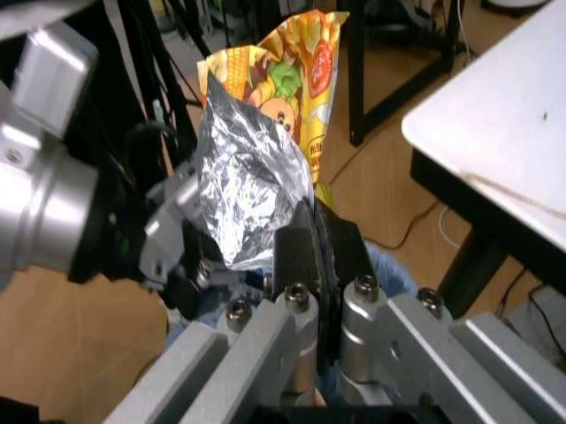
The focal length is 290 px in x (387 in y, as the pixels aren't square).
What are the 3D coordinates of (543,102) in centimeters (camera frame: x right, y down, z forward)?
(26.1, -8.0, 28.3)

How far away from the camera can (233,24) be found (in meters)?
2.278

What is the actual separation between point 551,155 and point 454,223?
1.016 m

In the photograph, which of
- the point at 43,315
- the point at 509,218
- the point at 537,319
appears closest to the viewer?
the point at 509,218

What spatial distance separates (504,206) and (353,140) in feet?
4.246

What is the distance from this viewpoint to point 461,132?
0.285 meters

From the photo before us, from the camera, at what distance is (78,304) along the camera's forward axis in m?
1.239

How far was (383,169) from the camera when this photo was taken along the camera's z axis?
4.539 ft

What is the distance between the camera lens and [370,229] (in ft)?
3.975

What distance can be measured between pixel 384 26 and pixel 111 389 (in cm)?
197.1

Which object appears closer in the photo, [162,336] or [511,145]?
[511,145]

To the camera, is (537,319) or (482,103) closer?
(482,103)

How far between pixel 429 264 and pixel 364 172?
457 millimetres

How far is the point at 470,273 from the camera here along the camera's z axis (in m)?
0.377

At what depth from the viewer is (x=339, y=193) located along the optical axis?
4.425 ft

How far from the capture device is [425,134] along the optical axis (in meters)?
0.295

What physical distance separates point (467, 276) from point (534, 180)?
17.2 centimetres

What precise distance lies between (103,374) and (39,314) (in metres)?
0.452

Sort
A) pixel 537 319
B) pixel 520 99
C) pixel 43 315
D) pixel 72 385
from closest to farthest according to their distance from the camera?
pixel 520 99 < pixel 537 319 < pixel 72 385 < pixel 43 315

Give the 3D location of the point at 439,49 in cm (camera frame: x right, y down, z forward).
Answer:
(93.9, -71.8, 169.0)

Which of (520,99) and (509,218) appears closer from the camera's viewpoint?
(509,218)

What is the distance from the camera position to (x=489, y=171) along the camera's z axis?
0.833 feet

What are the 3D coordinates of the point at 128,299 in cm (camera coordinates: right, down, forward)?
(-64.8, 28.6, 121.1)
